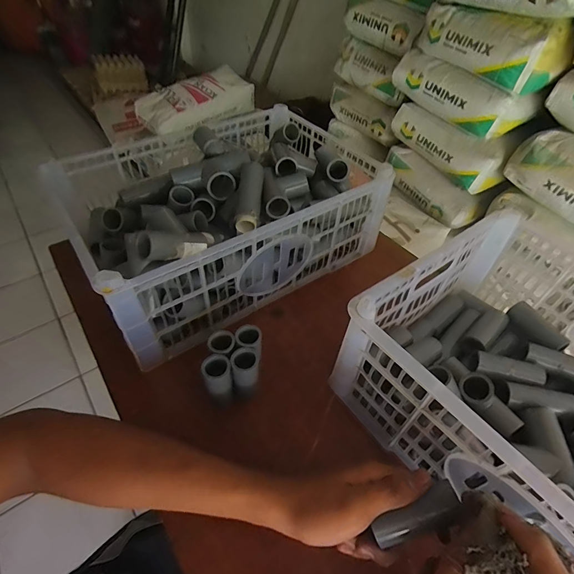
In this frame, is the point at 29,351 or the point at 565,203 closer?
the point at 565,203

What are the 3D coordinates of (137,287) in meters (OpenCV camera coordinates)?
(-0.141, 0.000, 0.322)

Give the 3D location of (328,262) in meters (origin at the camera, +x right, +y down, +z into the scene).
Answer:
(0.064, -0.038, 0.531)

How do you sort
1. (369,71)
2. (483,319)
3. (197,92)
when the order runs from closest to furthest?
(483,319)
(369,71)
(197,92)

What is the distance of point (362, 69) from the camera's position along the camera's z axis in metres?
1.204

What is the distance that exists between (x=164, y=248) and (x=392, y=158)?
39.22 inches

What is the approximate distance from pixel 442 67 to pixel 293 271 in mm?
809

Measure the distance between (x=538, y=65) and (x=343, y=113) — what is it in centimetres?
68.6

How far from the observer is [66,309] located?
4.508 feet

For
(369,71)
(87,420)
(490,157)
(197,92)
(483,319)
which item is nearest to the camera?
(87,420)

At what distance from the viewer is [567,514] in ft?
0.723

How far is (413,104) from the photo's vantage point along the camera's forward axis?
1019 millimetres

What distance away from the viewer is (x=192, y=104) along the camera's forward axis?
1.596m

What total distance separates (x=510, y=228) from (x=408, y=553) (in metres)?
0.370

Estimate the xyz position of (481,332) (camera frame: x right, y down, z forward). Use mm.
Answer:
(241, 57, 422)

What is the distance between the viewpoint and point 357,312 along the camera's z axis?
1.001 ft

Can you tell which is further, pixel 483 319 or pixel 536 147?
pixel 536 147

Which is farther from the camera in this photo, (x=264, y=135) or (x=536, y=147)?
(x=536, y=147)

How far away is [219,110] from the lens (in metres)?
1.642

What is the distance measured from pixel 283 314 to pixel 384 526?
0.271 meters

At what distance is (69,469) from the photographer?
0.287 metres

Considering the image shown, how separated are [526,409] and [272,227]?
0.323 m

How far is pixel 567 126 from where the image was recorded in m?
0.801
